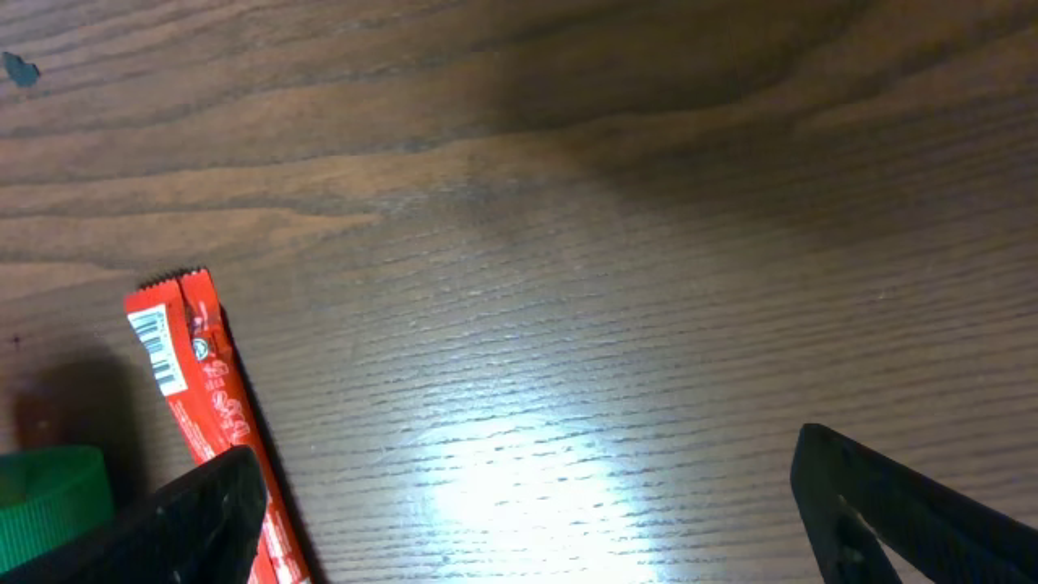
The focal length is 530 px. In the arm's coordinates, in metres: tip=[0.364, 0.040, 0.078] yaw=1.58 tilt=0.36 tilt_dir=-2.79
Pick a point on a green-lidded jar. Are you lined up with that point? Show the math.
Green-lidded jar: pixel (55, 493)
Spot straight below the gripper: (548, 368)
Offset right in the picture ≈ -0.163 m
Offset up in the picture ≈ -0.042 m
Picture right, in the arm's axes = (cos(yaw), sin(yaw)) = (cos(1.58), sin(1.58)) = (-0.009, 1.000)
Picture up, in the arm's axes = (-sin(yaw), cos(yaw)) = (-1.000, -0.009)
Move = offset right × picture right + offset up × picture up = -0.163 × (-0.009, 1.000) + (-0.042) × (-1.000, -0.009) = (0.043, -0.163) m
New position = tip + move = (0.364, 0.040) + (0.043, -0.163) = (0.407, -0.123) m
Distance to move = √(0.043² + (-0.163)²) = 0.169 m
Lined up (within 0.02 m)? 0.169 ≥ 0.02, so no
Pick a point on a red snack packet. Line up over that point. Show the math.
Red snack packet: pixel (174, 310)
Spot straight below the gripper: (548, 368)
Offset right in the picture ≈ -0.138 m
Offset up in the picture ≈ 0.017 m
Picture right, in the arm's axes = (cos(yaw), sin(yaw)) = (cos(1.58), sin(1.58)) = (-0.009, 1.000)
Picture up, in the arm's axes = (-sin(yaw), cos(yaw)) = (-1.000, -0.009)
Move = offset right × picture right + offset up × picture up = -0.138 × (-0.009, 1.000) + 0.017 × (-1.000, -0.009) = (-0.016, -0.138) m
New position = tip + move = (0.364, 0.040) + (-0.016, -0.138) = (0.348, -0.098) m
Distance to move = √((-0.016)² + (-0.138)²) = 0.139 m
Lined up before the move (within 0.02 m)? 0.139 ≥ 0.02, so no
